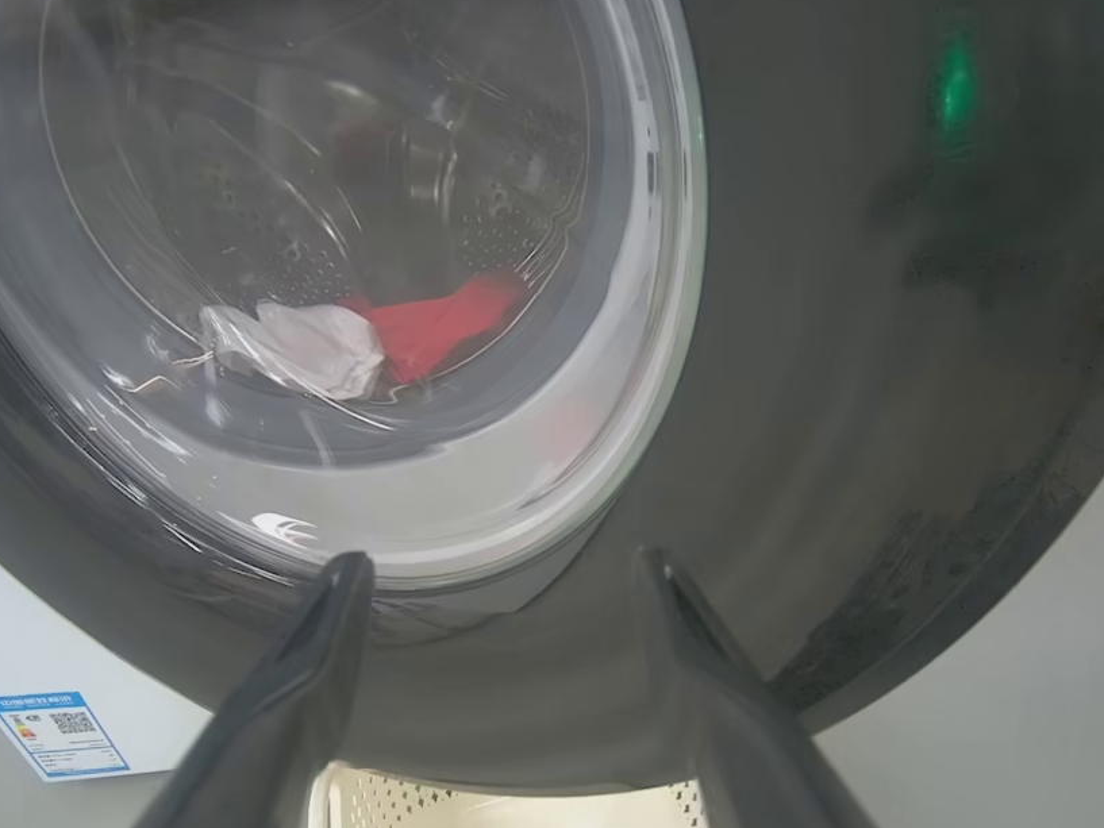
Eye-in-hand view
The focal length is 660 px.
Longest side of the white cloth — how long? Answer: around 11.0 centimeters
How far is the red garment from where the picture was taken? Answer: around 44.2 centimeters
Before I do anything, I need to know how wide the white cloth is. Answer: around 5.2 centimeters
